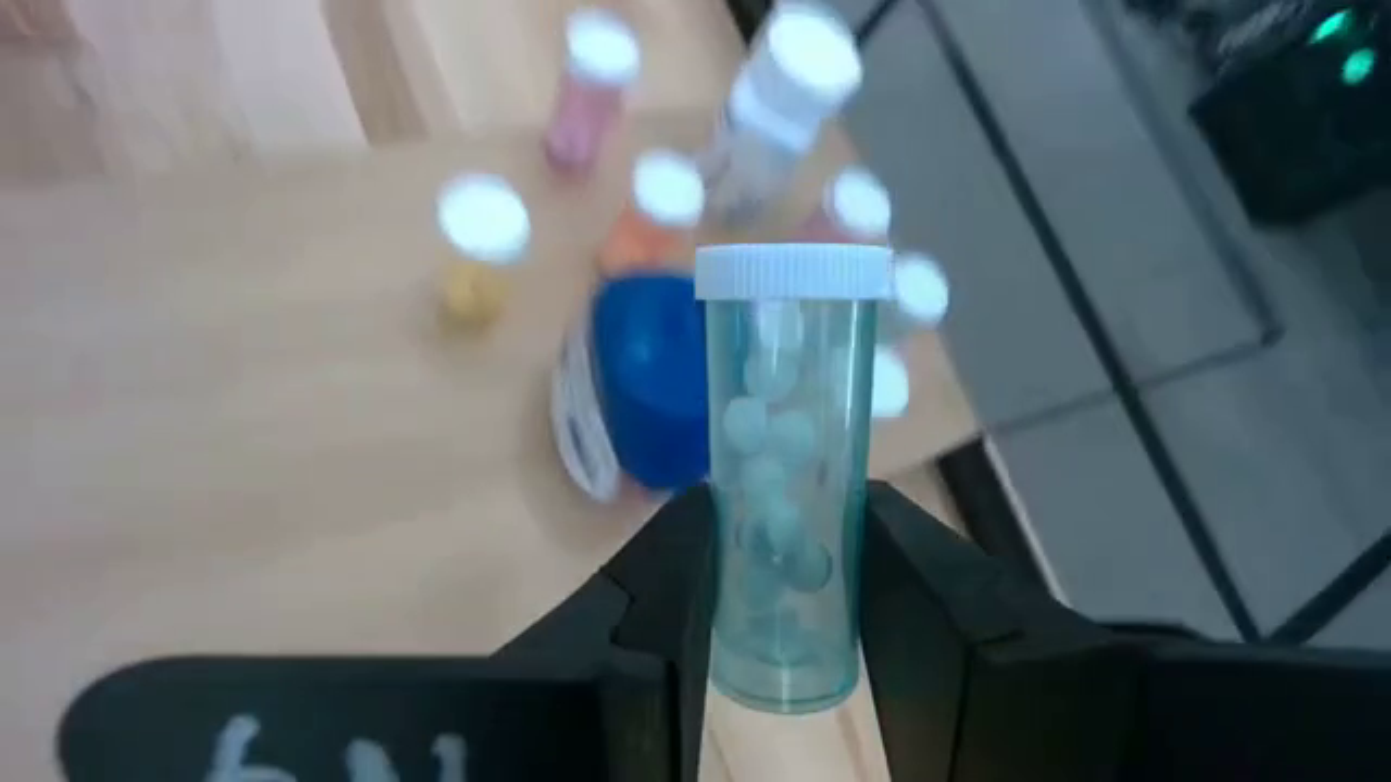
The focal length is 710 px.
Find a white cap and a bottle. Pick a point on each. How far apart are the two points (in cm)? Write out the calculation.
White cap: at (481, 209), depth ≈ 21.7 cm
Bottle: at (600, 42), depth ≈ 25.3 cm
Gap across the image ≈ 7.6 cm
Depth gap = 25.3 − 21.7 = 3.6 cm
Total distance = √(gap across the image² + depth gap²) = √(7.6² + 3.6²) = 8.4 cm
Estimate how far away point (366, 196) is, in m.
0.267
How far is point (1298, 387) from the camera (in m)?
2.045
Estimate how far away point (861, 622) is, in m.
0.094
